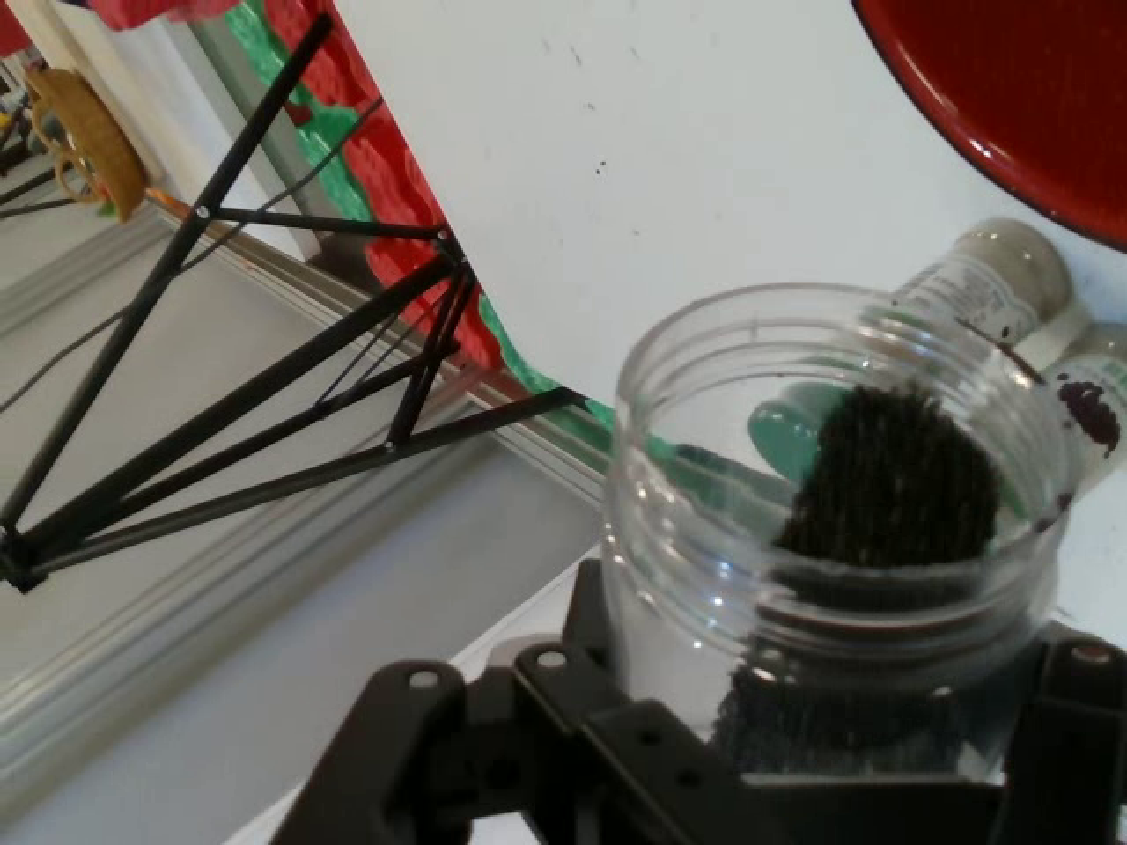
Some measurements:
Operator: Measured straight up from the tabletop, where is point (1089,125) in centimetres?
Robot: 4.4cm
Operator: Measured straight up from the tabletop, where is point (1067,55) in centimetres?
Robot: 3.4cm
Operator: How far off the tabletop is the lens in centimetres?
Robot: 23.0cm
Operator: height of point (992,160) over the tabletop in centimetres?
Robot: 6.0cm
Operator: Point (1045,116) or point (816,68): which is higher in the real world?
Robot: point (1045,116)
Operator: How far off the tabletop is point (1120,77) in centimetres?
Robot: 3.1cm
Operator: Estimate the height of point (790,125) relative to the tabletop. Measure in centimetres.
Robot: 0.0cm
